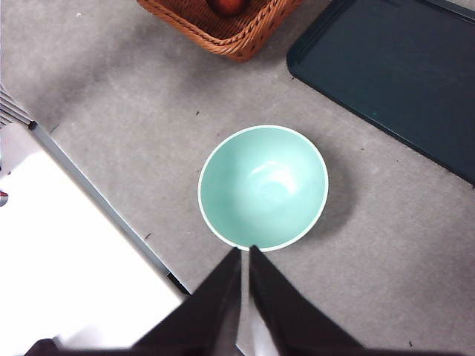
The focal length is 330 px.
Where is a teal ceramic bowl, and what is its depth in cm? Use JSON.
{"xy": [263, 185], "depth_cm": 36.1}
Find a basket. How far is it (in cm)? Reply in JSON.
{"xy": [236, 37], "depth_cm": 35.5}
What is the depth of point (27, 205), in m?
0.441
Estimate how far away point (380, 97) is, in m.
0.355
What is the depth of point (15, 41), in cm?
56.2
